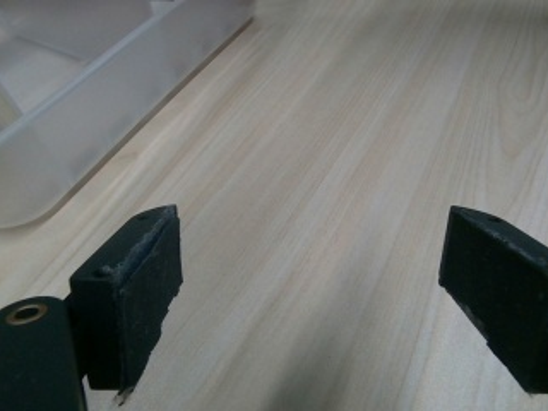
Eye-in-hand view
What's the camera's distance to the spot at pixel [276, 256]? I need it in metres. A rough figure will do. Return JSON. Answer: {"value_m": 0.16}
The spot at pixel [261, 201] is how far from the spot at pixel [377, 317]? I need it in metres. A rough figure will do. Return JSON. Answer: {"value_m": 0.07}
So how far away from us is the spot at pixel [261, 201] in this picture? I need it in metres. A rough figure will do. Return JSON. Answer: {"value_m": 0.17}
